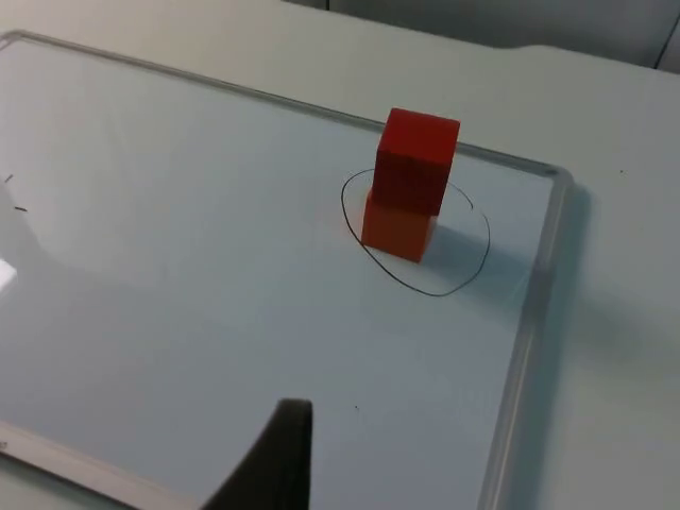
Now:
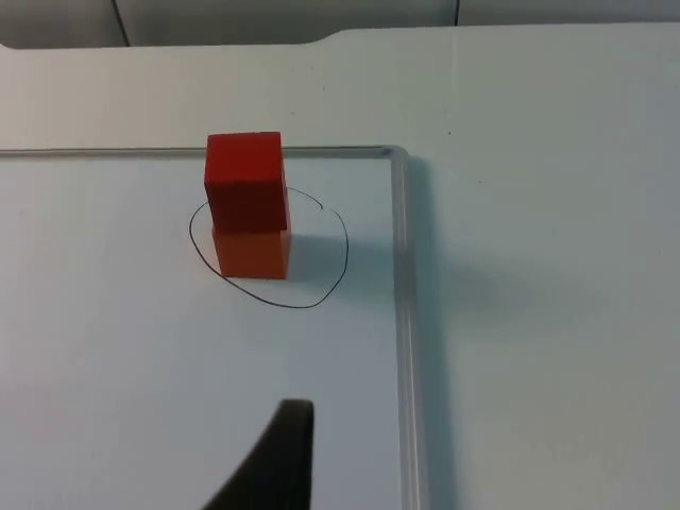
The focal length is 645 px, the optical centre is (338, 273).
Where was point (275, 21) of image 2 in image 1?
[475, 21]
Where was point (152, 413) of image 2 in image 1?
[267, 345]
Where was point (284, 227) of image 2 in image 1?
[435, 214]
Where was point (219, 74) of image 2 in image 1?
[407, 58]
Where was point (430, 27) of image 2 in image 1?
[630, 62]
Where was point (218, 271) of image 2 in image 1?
[358, 237]
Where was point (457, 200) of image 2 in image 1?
[611, 237]
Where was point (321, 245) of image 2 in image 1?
[461, 242]
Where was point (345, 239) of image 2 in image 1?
[487, 243]
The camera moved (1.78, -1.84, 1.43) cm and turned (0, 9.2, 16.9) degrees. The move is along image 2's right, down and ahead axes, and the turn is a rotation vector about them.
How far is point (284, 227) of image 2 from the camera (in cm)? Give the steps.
Same point in image 1: (435, 214)
Lens distortion: small
With the camera's turn undone = (435, 214) rotated by (0, -9.2, -16.9) degrees = (311, 204)
Shift in x = 311 − 284 = 27 px
Pixels from centre = 311 − 338 = -27 px
Depth = (focal length × move right − pixels from centre × move ahead) / shift = (645 × 1.78 − (-27) × 1.43) / 27 = (1148.1 − (-38.61)) / 27 = 1186.71 / 27 = 44.0 cm
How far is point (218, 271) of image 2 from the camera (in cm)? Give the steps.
Same point in image 1: (358, 237)
Lens distortion: small
With the camera's turn undone = (358, 237) rotated by (0, -9.2, -16.9) degrees = (244, 248)
Shift in x = 244 − 218 = 26 px
Pixels from centre = 244 − 338 = -94 px
Depth = (focal length × move right − pixels from centre × move ahead) / shift = (645 × 1.78 − (-94) × 1.43) / 26 = (1148.1 − (-134.42)) / 26 = 1282.52 / 26 = 49.3 cm
